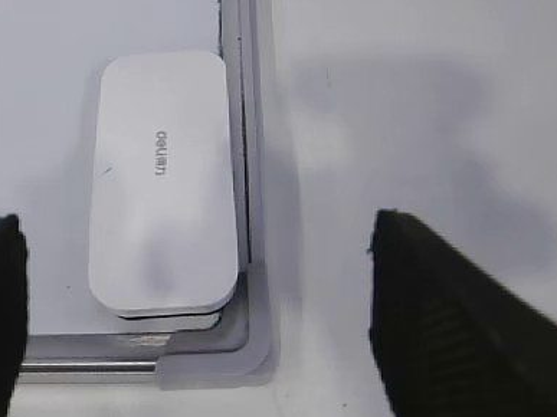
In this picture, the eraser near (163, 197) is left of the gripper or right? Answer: left
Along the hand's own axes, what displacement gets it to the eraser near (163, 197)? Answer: left: 1.1 cm / down: 8.3 cm / forward: 15.6 cm
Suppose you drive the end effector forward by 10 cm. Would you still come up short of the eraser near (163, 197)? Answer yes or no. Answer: yes
